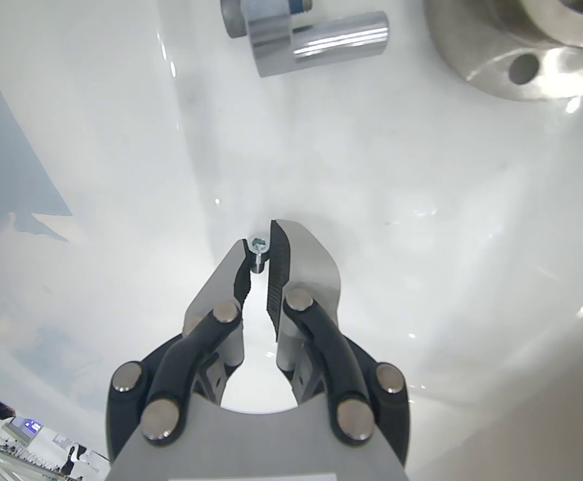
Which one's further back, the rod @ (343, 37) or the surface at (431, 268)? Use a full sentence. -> Of the rod @ (343, 37) and the surface at (431, 268), the camera is farther from the surface at (431, 268).
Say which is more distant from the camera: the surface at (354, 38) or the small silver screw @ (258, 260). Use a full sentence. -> Of the surface at (354, 38) and the small silver screw @ (258, 260), the more distant from the viewpoint is the small silver screw @ (258, 260).
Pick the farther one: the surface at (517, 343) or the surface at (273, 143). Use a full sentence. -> As for the surface at (517, 343) and the surface at (273, 143), the farther away is the surface at (517, 343).
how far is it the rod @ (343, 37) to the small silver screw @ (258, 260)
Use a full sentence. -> The real-world distance between the rod @ (343, 37) and the small silver screw @ (258, 260) is approximately 9.2 cm.
